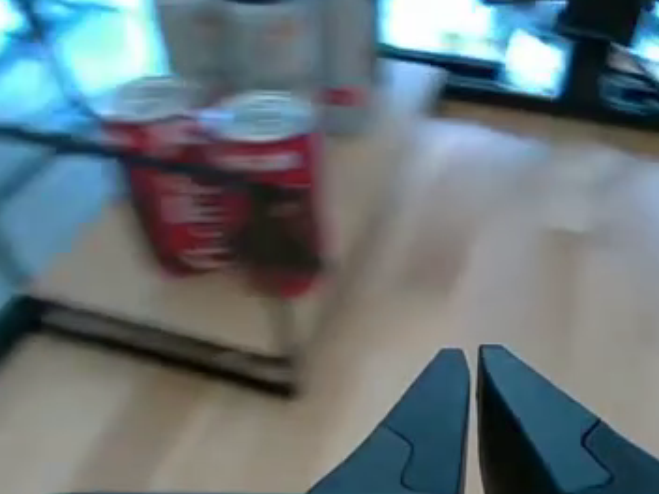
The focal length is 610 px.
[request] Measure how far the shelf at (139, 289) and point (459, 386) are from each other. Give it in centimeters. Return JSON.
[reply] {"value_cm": 37.5}
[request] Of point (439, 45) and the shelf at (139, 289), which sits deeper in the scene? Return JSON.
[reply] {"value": "point (439, 45)"}
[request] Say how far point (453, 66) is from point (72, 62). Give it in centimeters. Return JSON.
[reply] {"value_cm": 252.1}
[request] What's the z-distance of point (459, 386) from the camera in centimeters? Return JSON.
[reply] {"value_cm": 8.4}
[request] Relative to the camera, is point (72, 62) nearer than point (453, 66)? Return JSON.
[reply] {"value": false}
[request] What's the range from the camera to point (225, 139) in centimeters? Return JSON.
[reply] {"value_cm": 33.5}
